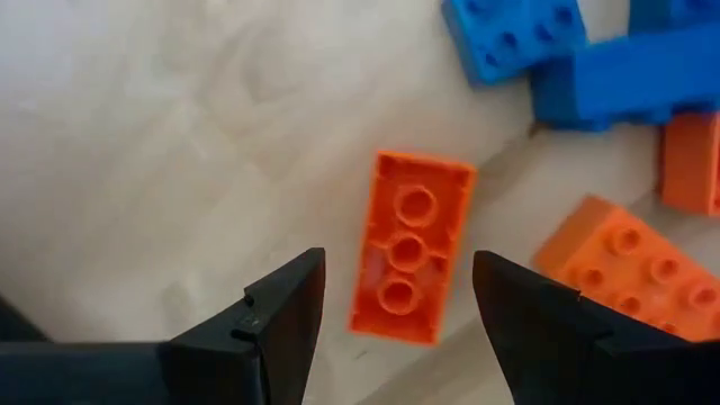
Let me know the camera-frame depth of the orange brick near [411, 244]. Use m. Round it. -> 0.12m from the camera.
